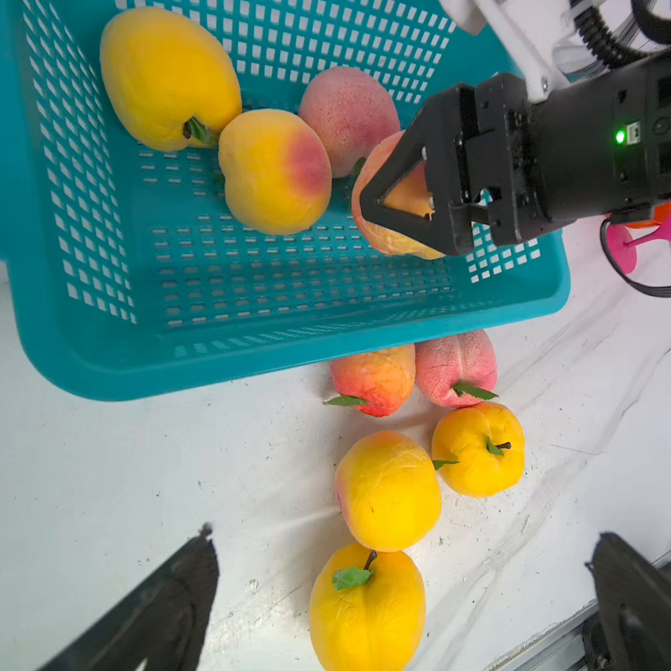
Which way in the image should the gripper move, vertically, to back off from the round yellow toy peach at x=272, y=155? Reply with up or down. down
In this photo, which way must the pink-orange peach at x=346, y=105 travel vertically to reach the turquoise basket at x=160, y=299: up or down? down
The round yellow toy peach at x=272, y=155 stays where it is. Does the turquoise basket at x=160, y=299 need to be moved left or right to reach it? right
Is the pink-orange peach at x=346, y=105 on the right-hand or left-hand side of the turquoise basket at x=160, y=299 in this picture? right
